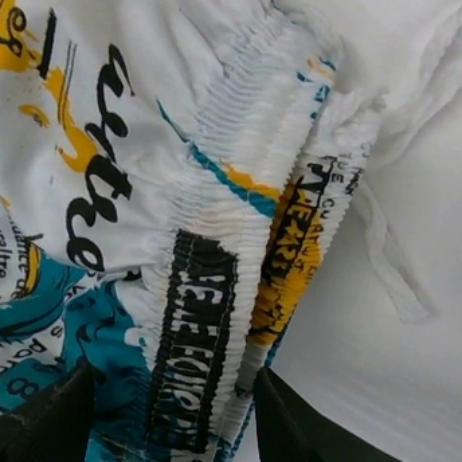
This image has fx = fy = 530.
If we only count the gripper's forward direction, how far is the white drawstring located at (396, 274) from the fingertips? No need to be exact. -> Around 43 mm
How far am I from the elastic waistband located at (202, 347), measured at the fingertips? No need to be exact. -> Around 17 mm
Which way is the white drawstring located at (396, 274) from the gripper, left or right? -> Right
